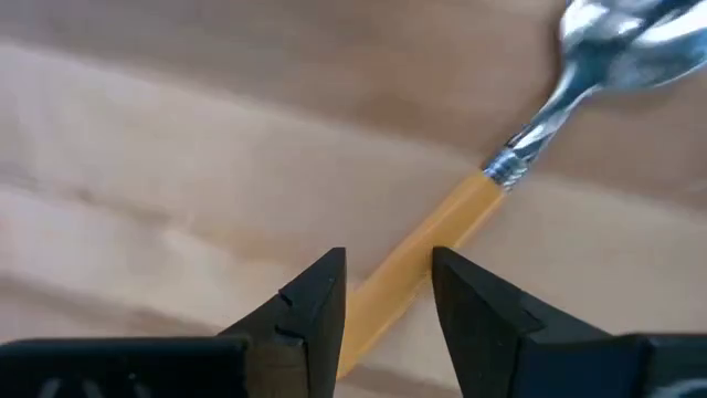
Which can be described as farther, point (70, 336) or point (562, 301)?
point (70, 336)

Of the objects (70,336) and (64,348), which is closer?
(64,348)

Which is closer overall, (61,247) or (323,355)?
(323,355)

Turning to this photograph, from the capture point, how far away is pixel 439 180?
0.115 meters

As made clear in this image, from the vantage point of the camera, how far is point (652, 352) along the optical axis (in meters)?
0.036

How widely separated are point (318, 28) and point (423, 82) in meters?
0.034

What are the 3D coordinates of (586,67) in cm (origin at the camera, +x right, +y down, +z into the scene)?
(6.3, -3.7, 9.9)

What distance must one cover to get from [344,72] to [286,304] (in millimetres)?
70

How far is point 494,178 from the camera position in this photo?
110 mm

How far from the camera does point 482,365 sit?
7.3cm

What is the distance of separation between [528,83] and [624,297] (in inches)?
3.19

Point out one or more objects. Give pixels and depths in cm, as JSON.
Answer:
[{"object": "spoon", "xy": [630, 44], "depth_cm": 9.6}]

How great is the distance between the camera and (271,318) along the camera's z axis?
63mm

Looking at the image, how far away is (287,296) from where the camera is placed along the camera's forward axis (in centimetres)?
7.2

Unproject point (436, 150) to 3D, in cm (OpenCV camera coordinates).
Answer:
(2.4, -1.5, 11.2)

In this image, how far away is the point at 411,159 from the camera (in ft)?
0.372

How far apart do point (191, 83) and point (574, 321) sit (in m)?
0.119

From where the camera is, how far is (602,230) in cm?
11.4
